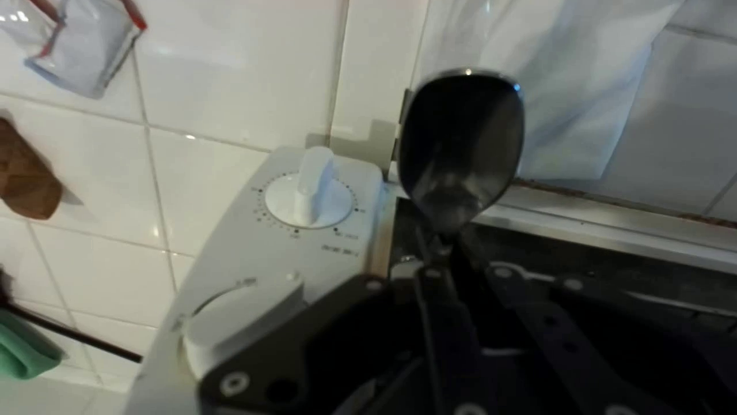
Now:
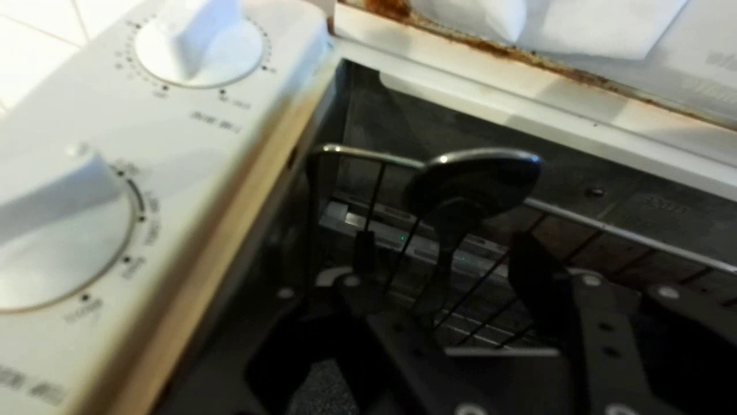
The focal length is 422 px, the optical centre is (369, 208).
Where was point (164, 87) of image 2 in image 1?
[296, 231]
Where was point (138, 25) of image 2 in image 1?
[260, 190]
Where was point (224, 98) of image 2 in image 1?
[338, 233]
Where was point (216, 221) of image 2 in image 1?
hidden
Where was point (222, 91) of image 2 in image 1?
[335, 229]
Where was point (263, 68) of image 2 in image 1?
[356, 210]
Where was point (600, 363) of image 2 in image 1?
on the gripper
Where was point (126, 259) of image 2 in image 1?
hidden
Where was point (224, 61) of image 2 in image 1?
[331, 209]
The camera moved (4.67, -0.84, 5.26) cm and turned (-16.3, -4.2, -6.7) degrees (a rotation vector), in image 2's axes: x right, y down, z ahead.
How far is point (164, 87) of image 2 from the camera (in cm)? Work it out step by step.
Same point in image 1: (296, 231)
Lens distortion: small
Corrected for the turn = (296, 231) rotated by (16.3, 4.2, 6.7) degrees = (331, 103)
Disparity in x = 331 - 164 = 167 px
Pixels from centre = 331 - 369 = -38 px
Depth = (focal length * move right - pixels from centre * move ahead) / disparity = (422 * 4.67 - (-38) * 5.26) / 167 = (1970.74 - (-199.88)) / 167 = 2170.62 / 167 = 13.0 cm
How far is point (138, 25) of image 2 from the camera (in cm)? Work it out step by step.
Same point in image 1: (260, 190)
Lens distortion: small
Corrected for the turn = (260, 190) rotated by (16.3, 4.2, 6.7) degrees = (297, 55)
Disparity in x = 297 - 138 = 159 px
Pixels from centre = 297 - 369 = -72 px
Depth = (focal length * move right - pixels from centre * move ahead) / disparity = (422 * 4.67 - (-72) * 5.26) / 159 = (1970.74 - (-378.72)) / 159 = 2349.46 / 159 = 14.8 cm
